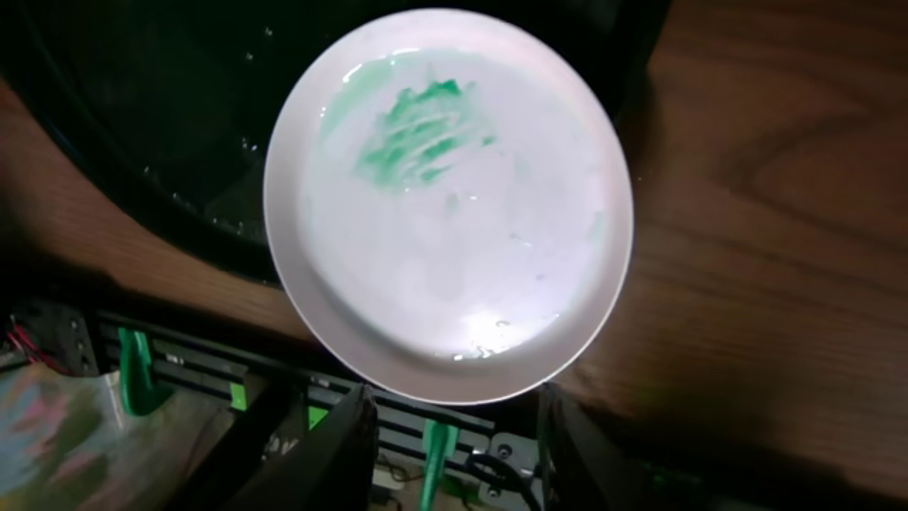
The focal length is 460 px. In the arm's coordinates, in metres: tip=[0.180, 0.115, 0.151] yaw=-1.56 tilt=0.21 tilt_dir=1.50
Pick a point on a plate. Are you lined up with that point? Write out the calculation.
Plate: at (449, 207)
Spot straight below the gripper: (513, 213)
Offset right in the image ≈ -0.033 m
Offset up in the image ≈ -0.002 m
Image right, in the arm's axes = (cos(yaw), sin(yaw)) = (cos(-1.56), sin(-1.56)) = (0.011, -1.000)
Image up, in the arm's axes = (-sin(yaw), cos(yaw)) = (1.000, 0.011)
Move = offset right × image right + offset up × image up = -0.033 × (0.011, -1.000) + (-0.002) × (1.000, 0.011) = (-0.002, 0.033) m
Goal = tip + move = (0.180, 0.115) + (-0.002, 0.033) = (0.178, 0.148) m
Length of the move = √((-0.002)² + 0.033²) = 0.033 m
Lined up (within 0.02 m)? 0.033 ≥ 0.02, so no
